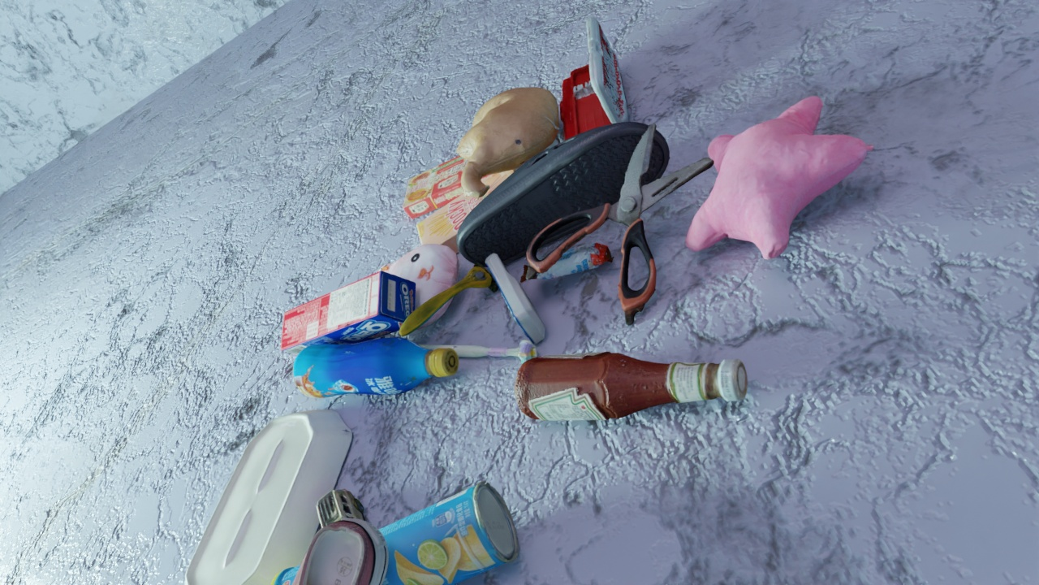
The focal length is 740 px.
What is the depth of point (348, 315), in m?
0.877
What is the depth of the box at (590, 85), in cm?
100.2
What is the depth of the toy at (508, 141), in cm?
99.3
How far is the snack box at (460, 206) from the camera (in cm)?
99.7
